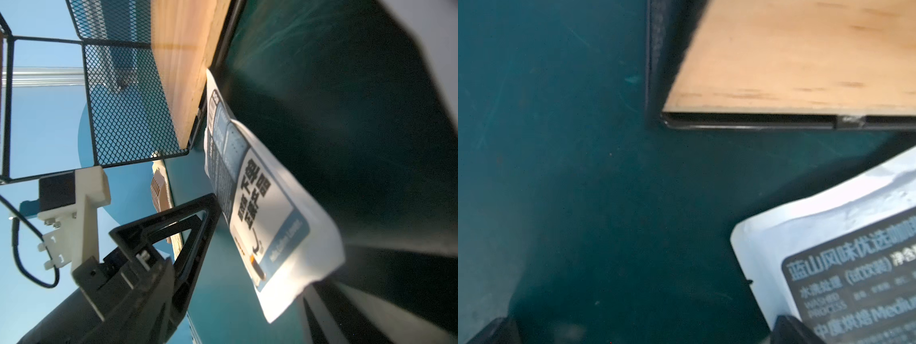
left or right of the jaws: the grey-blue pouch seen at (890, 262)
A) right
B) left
A

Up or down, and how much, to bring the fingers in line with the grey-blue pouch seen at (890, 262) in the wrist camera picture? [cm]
up by 1.8 centimeters

